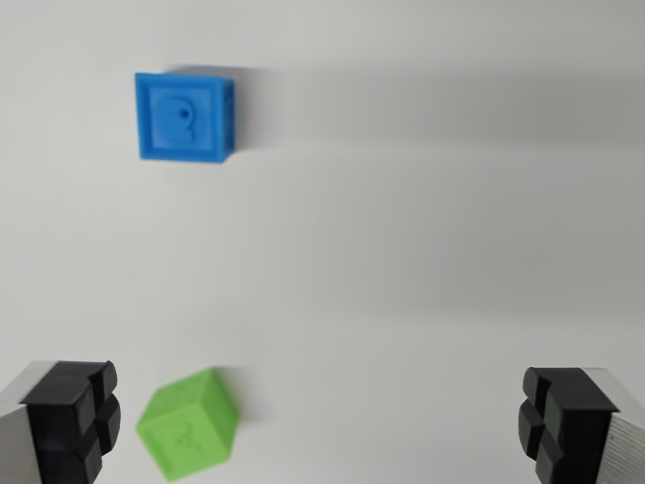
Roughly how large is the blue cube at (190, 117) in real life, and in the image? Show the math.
Physical size ≈ 6.4 cm
Edges: (138, 117), (234, 117)
Size in pixels = 234 − 138 = 96 px
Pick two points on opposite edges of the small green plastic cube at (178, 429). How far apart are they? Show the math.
Physical size ≈ 7.6 cm
Edges: (144, 443), (235, 407)
Size in pixels = √((235 − 144)² + (443 − 407)²) = 98 px
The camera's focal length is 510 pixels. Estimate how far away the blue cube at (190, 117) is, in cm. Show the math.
Distance = focal length × physical size / size in pixels = 510 × 6.4 / 96 = 34.0 cm
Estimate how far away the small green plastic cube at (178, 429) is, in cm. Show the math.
Distance = focal length × physical size / size in pixels = 510 × 7.6 / 98 = 39.6 cm
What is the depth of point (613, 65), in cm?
37.3
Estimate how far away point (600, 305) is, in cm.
42.4
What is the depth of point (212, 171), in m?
0.389
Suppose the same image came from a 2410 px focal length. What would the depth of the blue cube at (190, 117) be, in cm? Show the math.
Distance = focal length × physical size / size in pixels = 2410 × 6.4 / 96 = 160.7 cm
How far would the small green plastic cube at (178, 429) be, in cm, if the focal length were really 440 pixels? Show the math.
Distance = focal length × physical size / size in pixels = 440 × 7.6 / 98 = 34.1 cm
